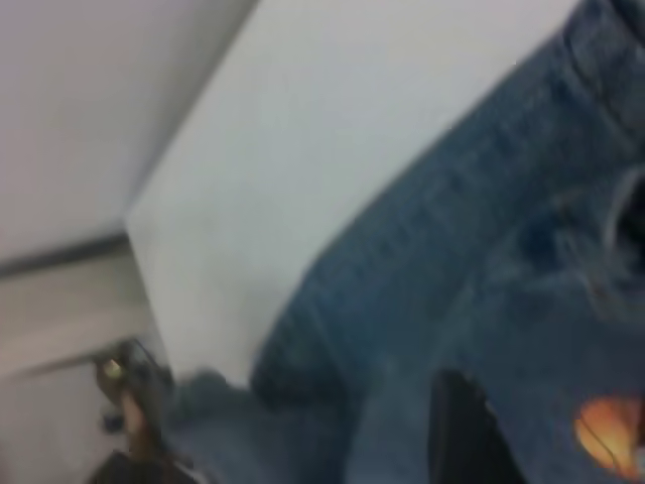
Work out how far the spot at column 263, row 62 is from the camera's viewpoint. ~33.9cm.
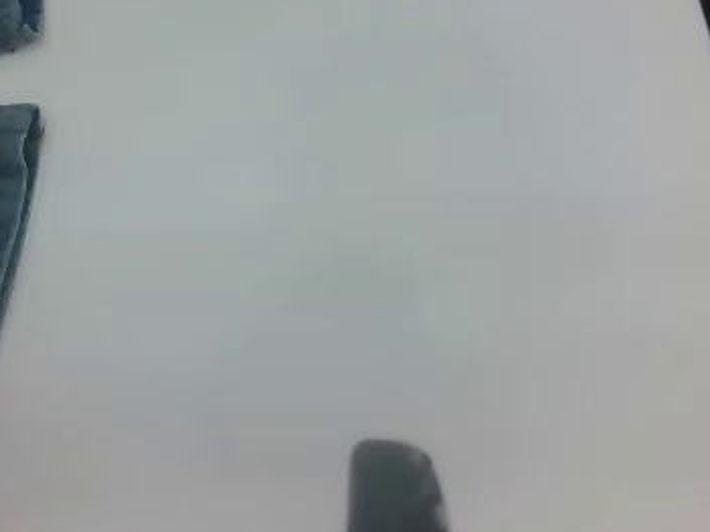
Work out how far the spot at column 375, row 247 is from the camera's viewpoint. ~46.7cm.
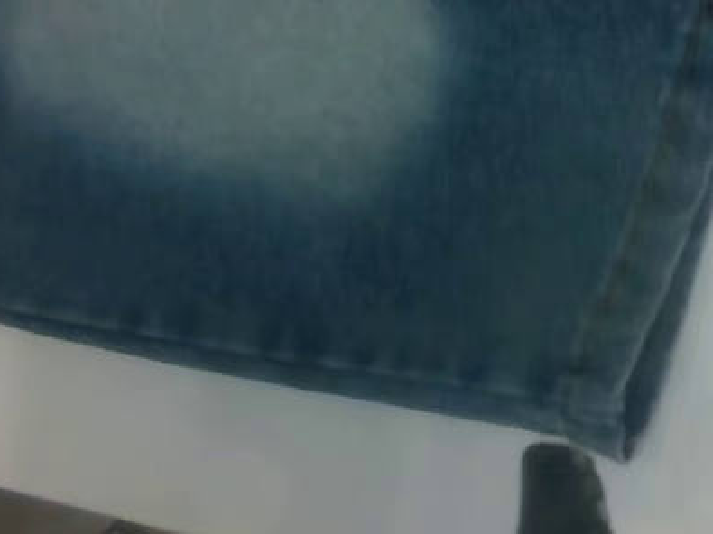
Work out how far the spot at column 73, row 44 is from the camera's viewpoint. ~38.0cm.
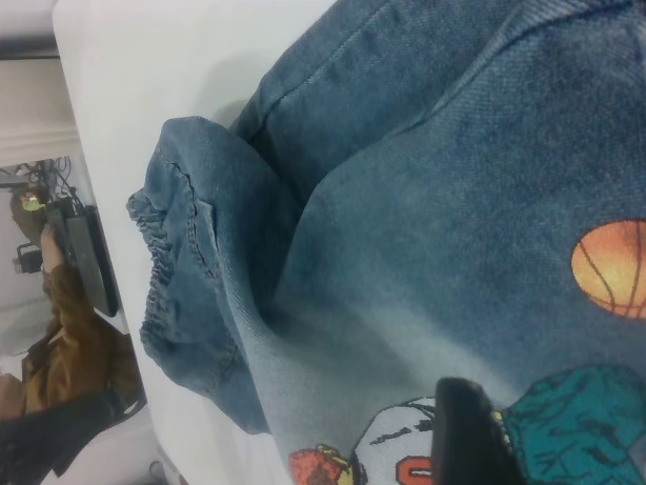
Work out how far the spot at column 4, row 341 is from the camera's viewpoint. ~235.2cm.
